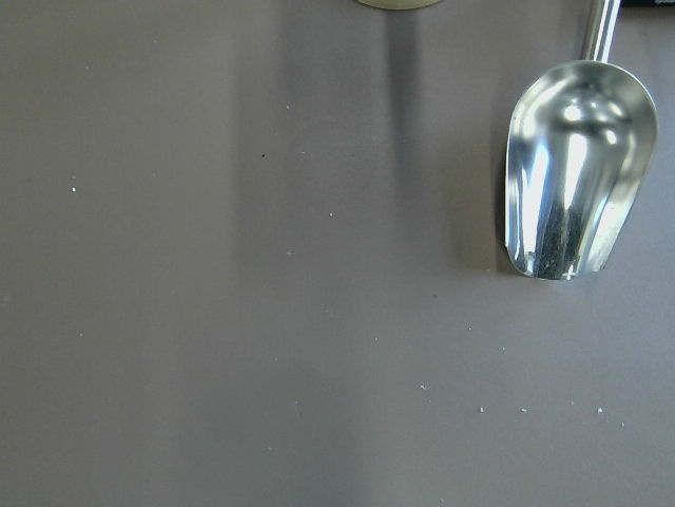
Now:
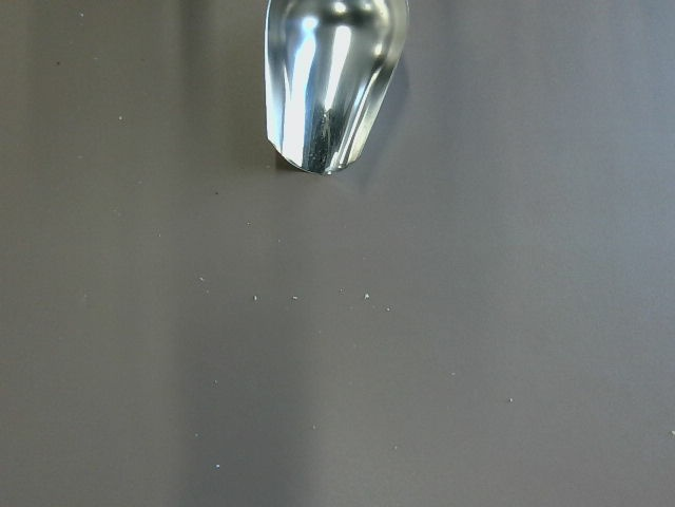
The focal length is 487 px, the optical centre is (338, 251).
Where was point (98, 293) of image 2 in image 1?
[310, 398]
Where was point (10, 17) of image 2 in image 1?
[210, 106]
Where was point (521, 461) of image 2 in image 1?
out of view
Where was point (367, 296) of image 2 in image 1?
[600, 410]
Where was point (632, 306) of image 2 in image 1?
out of view
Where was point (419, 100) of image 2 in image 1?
[642, 207]
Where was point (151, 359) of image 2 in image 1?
[370, 472]
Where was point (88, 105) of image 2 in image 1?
[296, 199]
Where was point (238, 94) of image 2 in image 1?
[454, 194]
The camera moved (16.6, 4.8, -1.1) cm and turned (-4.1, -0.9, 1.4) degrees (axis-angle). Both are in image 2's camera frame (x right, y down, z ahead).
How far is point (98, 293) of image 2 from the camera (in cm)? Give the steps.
In image 1: (310, 398)
Lens distortion: small
With the camera's turn undone = (310, 398) rotated by (4.1, 0.9, -1.4) degrees = (321, 361)
Parallax in x = 321 − 98 = 223 px
Pixels from centre = 321 − 338 = -17 px
Depth = (focal length × move right − pixels from centre × move ahead) ÷ parallax = (487 × 16.6 − (-17) × (-1.1)) ÷ 223 = (8084.2 − 18.7) ÷ 223 = 8065.5 ÷ 223 = 36.2 cm
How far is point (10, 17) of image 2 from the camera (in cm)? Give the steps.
In image 1: (210, 106)
Lens distortion: small
With the camera's turn undone = (210, 106) rotated by (4.1, 0.9, -1.4) degrees = (211, 71)
Parallax in x = 211 − 10 = 201 px
Pixels from centre = 211 − 338 = -127 px
Depth = (focal length × move right − pixels from centre × move ahead) ÷ parallax = (487 × 16.6 − (-127) × (-1.1)) ÷ 201 = (8084.2 − 139.7) ÷ 201 = 7944.5 ÷ 201 = 39.5 cm
